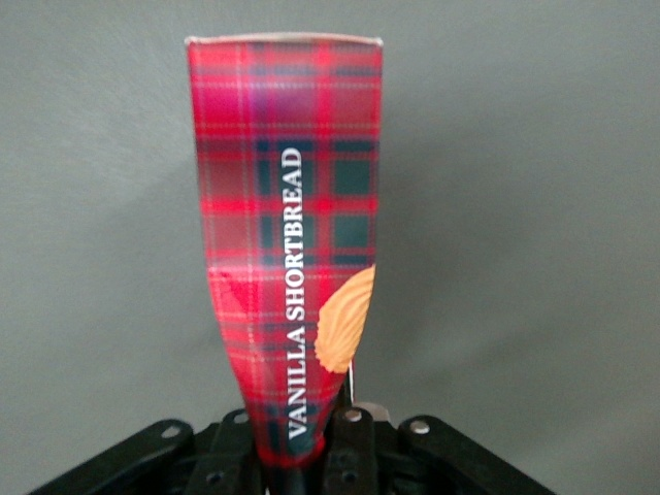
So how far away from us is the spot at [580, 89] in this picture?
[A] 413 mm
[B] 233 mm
[B]

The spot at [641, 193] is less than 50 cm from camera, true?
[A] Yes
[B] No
[A]

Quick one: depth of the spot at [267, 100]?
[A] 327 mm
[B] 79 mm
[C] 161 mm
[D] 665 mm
[B]

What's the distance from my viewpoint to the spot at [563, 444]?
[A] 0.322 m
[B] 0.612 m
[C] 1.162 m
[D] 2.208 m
[A]

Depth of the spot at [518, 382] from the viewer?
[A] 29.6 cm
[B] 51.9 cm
[A]

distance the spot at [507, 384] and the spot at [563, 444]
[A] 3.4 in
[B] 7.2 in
[A]

